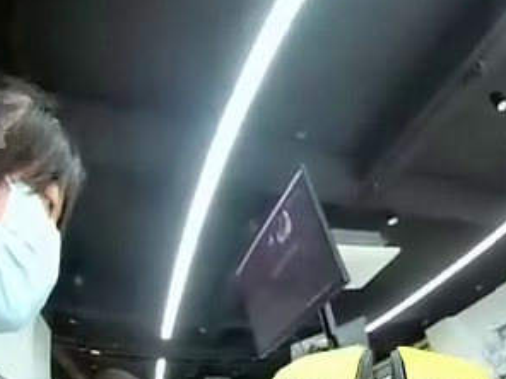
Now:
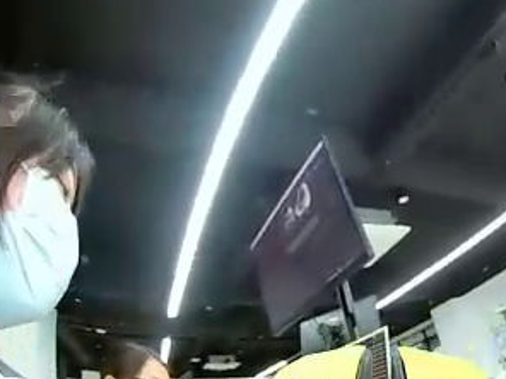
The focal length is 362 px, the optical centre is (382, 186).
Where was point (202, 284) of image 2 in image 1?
[195, 305]
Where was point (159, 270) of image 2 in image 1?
[151, 285]
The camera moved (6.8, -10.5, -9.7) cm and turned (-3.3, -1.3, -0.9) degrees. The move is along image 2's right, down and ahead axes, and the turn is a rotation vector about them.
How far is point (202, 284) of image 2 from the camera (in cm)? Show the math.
In image 1: (195, 305)
Lens distortion: too large to triangulate
Depth ~ 434.5 cm
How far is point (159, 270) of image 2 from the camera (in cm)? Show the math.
In image 1: (151, 285)
Lens distortion: too large to triangulate
Depth ~ 389.4 cm
